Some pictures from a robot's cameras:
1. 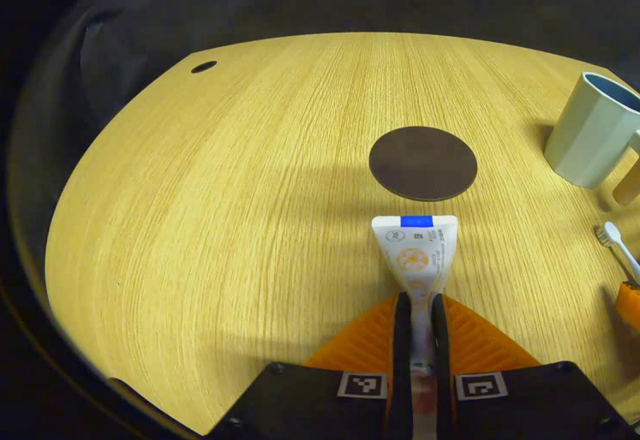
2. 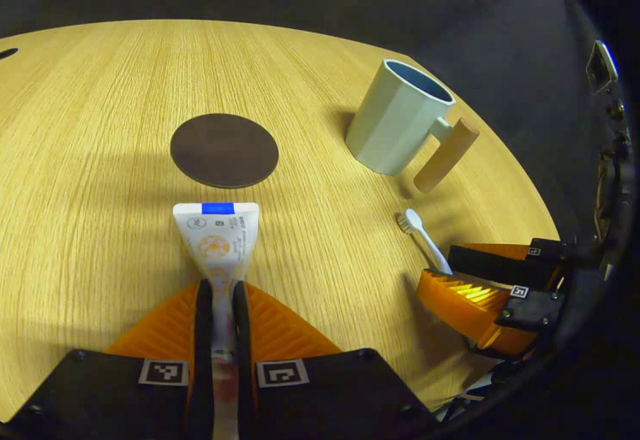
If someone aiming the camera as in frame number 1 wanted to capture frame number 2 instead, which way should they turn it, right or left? right
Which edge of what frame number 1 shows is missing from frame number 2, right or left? left
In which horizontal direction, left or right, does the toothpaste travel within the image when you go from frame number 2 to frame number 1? right
